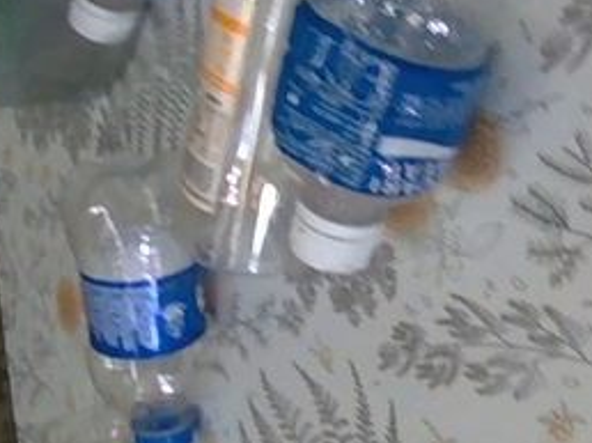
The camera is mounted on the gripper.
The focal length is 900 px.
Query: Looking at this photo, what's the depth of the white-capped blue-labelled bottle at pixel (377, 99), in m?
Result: ~0.264 m
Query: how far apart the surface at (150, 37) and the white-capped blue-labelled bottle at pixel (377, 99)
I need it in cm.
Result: ~26.8 cm
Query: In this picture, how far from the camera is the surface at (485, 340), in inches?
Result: ~12.2 in
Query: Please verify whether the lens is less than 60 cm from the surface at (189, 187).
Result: yes
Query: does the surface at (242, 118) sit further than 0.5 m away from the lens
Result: no
